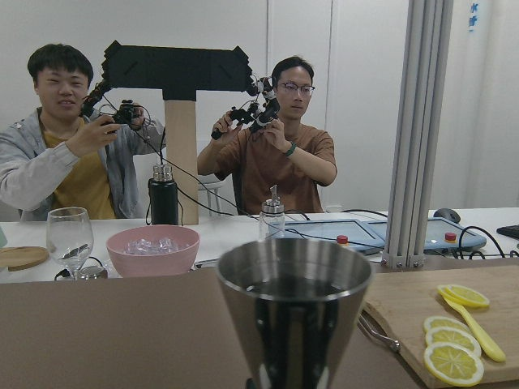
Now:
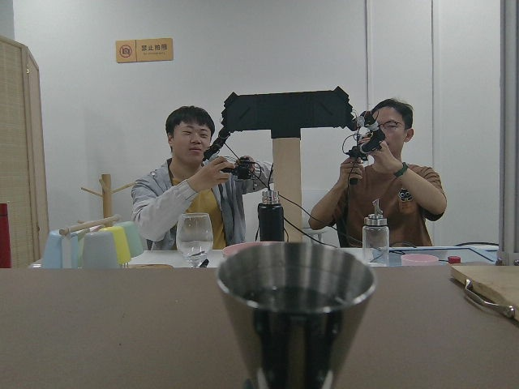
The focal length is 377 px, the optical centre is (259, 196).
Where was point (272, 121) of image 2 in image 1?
[164, 81]
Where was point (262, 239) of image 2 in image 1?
[153, 219]
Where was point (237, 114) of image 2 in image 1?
[121, 68]
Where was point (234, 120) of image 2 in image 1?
[118, 75]
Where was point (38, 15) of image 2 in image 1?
out of view
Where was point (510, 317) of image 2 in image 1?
[395, 351]
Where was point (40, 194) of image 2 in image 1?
out of view
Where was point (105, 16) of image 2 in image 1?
out of view
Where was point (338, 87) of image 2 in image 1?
[238, 47]
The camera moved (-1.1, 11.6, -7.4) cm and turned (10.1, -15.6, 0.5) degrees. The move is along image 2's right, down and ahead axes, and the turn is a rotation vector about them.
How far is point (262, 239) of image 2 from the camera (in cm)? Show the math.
Same point in image 1: (153, 219)
Lens distortion: small
Without the rotation = (153, 219) rotated by (-10.1, 15.6, -0.5) degrees = (258, 286)
Shift in y = 286 - 239 = 47 px
Pixels from centre = 286 - 196 = 90 px
Depth = (focal length * move down - pixels from centre * move ahead) / shift = (377 * 11.6 - 90 * (-7.4)) / 47 = (4373.2 - (-666)) / 47 = 5039.2 / 47 = 107.2 cm
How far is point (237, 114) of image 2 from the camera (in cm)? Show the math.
Same point in image 1: (121, 68)
Lens distortion: small
Without the rotation = (121, 68) rotated by (-10.1, 15.6, -0.5) degrees = (232, 145)
Shift in y = 145 - 114 = 31 px
Pixels from centre = 145 - 196 = -51 px
Depth = (focal length * move down - pixels from centre * move ahead) / shift = (377 * 11.6 - (-51) * (-7.4)) / 31 = (4373.2 - 377.4) / 31 = 3995.8 / 31 = 128.9 cm
